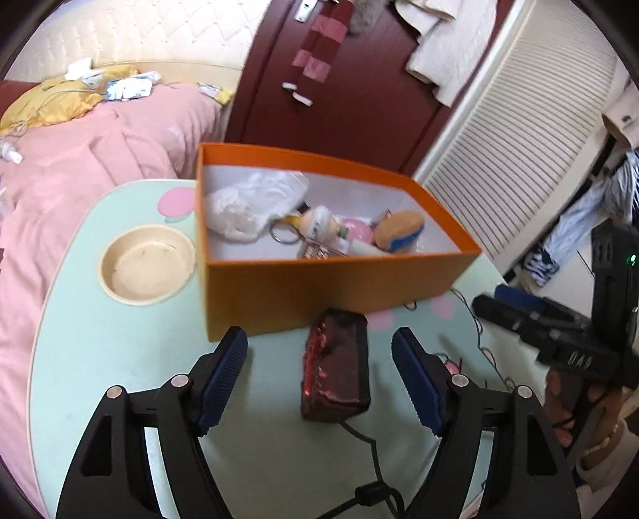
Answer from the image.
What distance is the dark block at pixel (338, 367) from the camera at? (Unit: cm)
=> From where the picture was taken, the dark block at pixel (338, 367) is about 11 cm away.
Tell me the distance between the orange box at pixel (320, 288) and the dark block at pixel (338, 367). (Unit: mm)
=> Taking depth into account, the orange box at pixel (320, 288) and the dark block at pixel (338, 367) are 40 mm apart.
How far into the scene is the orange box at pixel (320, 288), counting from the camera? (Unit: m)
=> From where the picture was taken, the orange box at pixel (320, 288) is about 0.12 m away.
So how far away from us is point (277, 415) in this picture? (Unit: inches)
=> Measured from the camera, point (277, 415) is 4 in away.
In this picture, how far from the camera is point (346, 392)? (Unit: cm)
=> In camera coordinates, point (346, 392) has a depth of 10 cm.
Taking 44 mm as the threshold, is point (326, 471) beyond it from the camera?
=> Yep.
